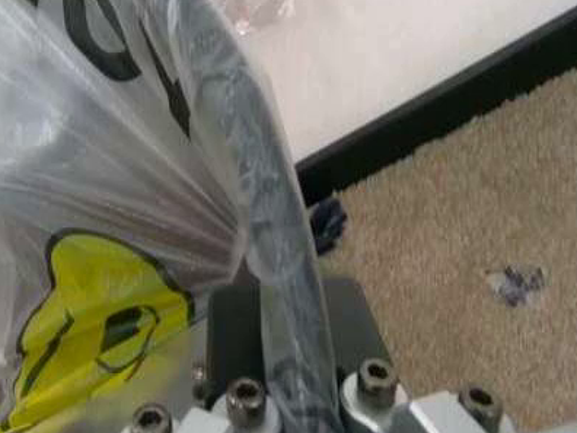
For this image, determine the depth of pixel column 337, row 156. (Unit: mm)
520
For this image, determine the depth of pixel column 359, row 423. (Unit: mm)
87
For this image, determine the depth of pixel column 558, row 357. (Unit: mm)
387
For this image, determine the depth of pixel column 487, row 337. (Unit: mm)
415
For this image, determine the depth of pixel column 375, row 378. (Unit: mm)
91
For this image, determine the depth of pixel column 445, row 308. (Unit: mm)
440
